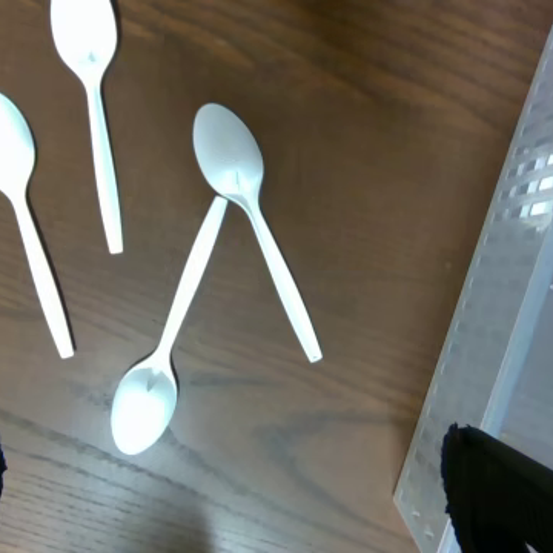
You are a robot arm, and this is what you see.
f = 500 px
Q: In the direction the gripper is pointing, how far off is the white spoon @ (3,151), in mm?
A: It's 230 millimeters.
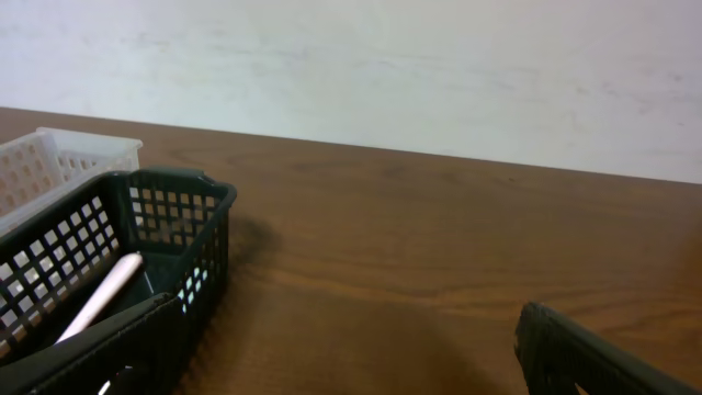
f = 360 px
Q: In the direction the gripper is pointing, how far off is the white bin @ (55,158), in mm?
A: It's 277 millimeters.
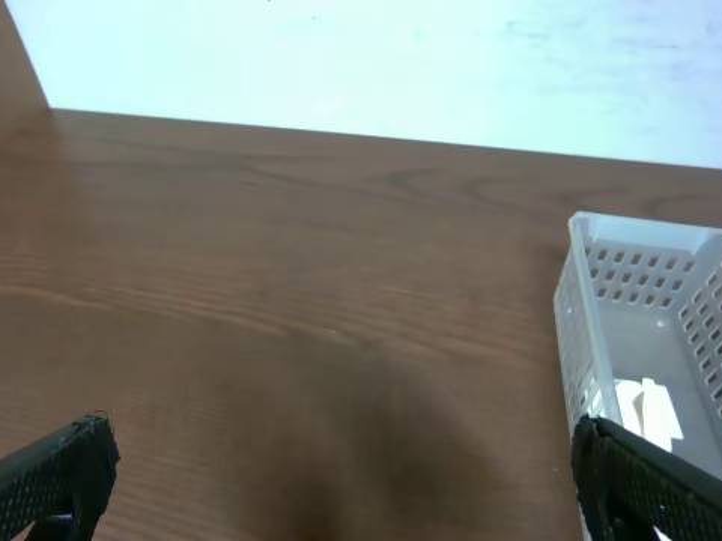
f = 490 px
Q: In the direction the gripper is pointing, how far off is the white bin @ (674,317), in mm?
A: It's 283 millimeters.
